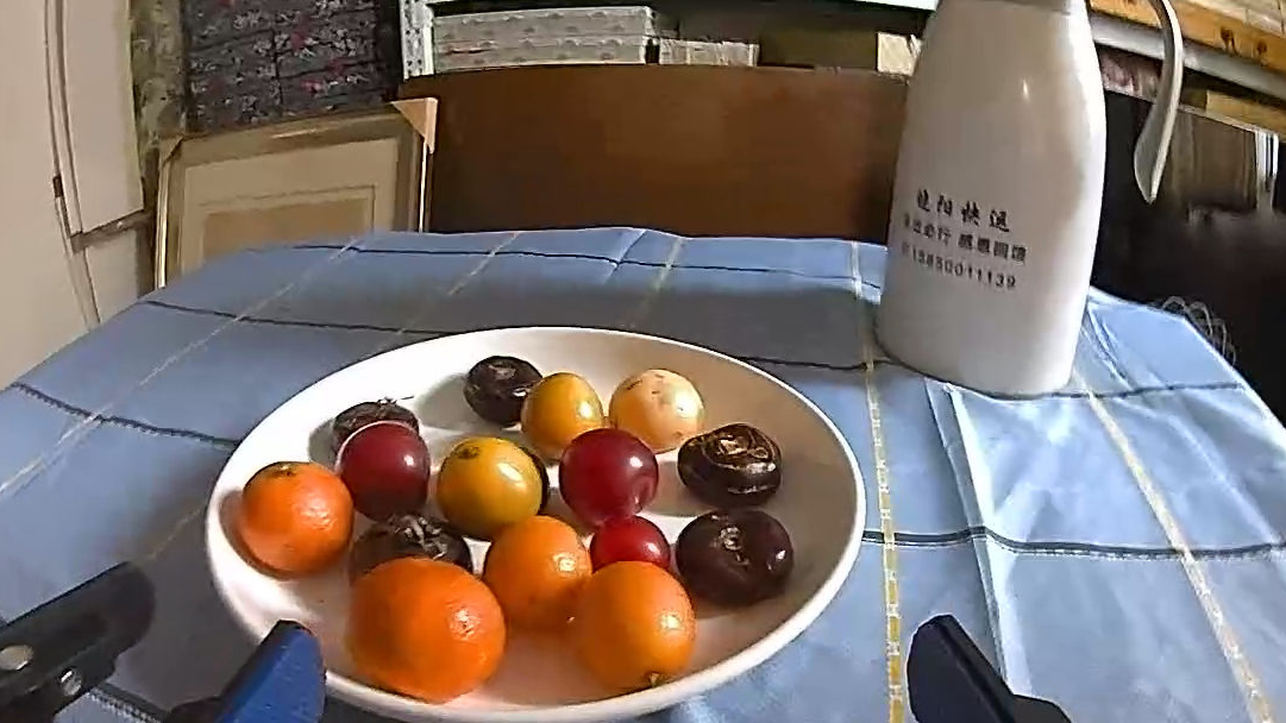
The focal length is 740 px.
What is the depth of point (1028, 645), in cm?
23.3
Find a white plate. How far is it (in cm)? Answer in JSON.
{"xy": [815, 498], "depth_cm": 28.3}
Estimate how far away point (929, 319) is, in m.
0.414
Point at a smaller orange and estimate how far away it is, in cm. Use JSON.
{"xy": [538, 567], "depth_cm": 22.9}
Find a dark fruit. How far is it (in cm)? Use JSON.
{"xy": [735, 557], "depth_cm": 24.6}
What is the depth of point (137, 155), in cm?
125.3
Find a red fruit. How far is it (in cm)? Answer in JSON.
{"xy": [378, 460], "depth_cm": 27.6}
